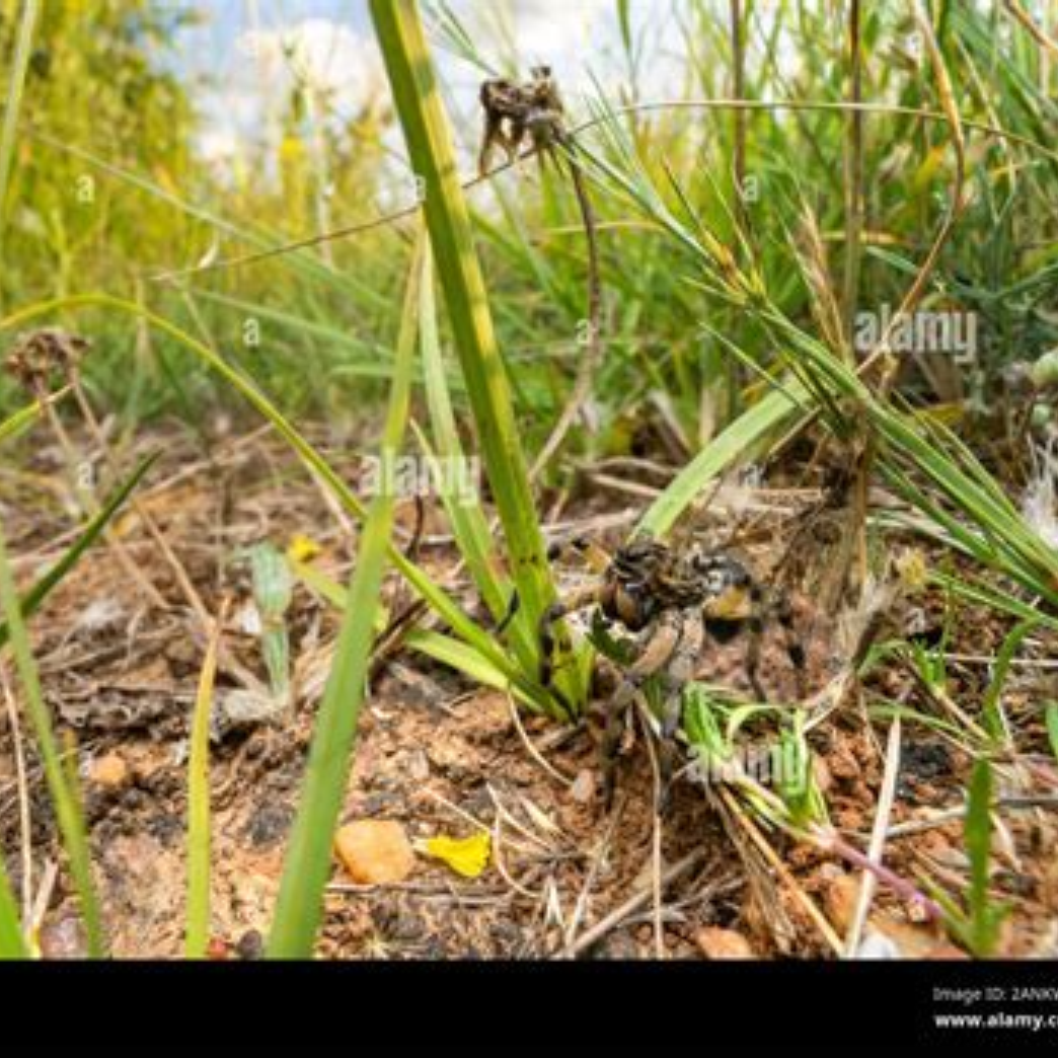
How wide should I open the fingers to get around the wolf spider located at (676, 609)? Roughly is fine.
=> 5 centimetres.
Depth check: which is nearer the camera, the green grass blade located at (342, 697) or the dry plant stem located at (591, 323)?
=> The green grass blade.
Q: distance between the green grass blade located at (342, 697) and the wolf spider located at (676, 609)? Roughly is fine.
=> 8 centimetres.
